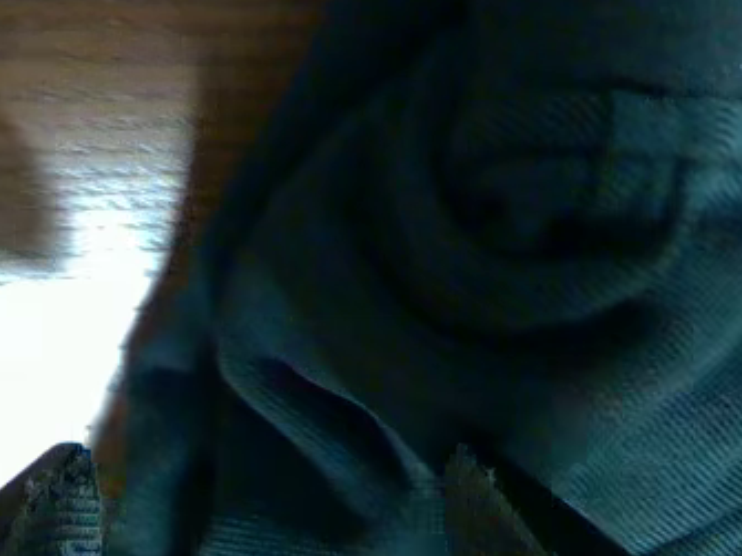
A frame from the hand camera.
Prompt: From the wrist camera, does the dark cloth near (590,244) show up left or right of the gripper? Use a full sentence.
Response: Relative to my fingers, the dark cloth near (590,244) is on my right.

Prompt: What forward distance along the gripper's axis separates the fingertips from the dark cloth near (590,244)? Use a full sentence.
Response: Projected onto the approach axis, the distance from the fingertips to the dark cloth near (590,244) comes to 2.8 cm.

